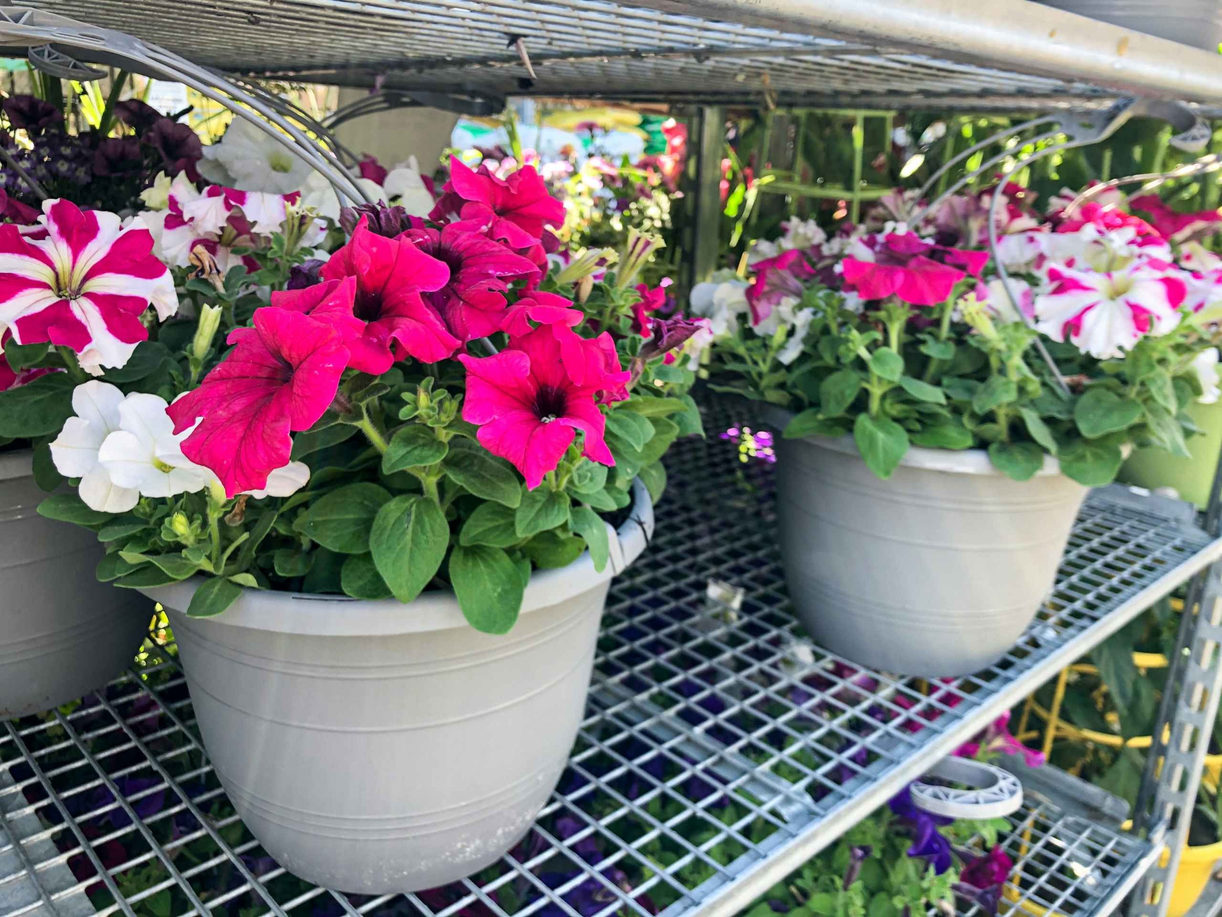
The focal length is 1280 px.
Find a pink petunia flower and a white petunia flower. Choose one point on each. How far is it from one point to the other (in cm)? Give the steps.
Pink petunia flower: at (262, 396), depth ≈ 53.5 cm
White petunia flower: at (88, 446), depth ≈ 62.0 cm
Offset across the image ≈ 10.9 cm
Depth offset = 62.0 - 53.5 = 8.5 cm
Distance = sqrt(offset across the image^2 + depth offset^2) = sqrt(10.9^2 + 8.5^2) = 13.8 cm
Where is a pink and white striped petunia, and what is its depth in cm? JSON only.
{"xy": [1110, 306], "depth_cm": 89.8}
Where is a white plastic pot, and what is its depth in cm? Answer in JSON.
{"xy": [394, 720], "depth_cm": 66.3}
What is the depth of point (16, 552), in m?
0.733
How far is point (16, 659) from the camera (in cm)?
76.3
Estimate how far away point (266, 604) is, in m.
0.628
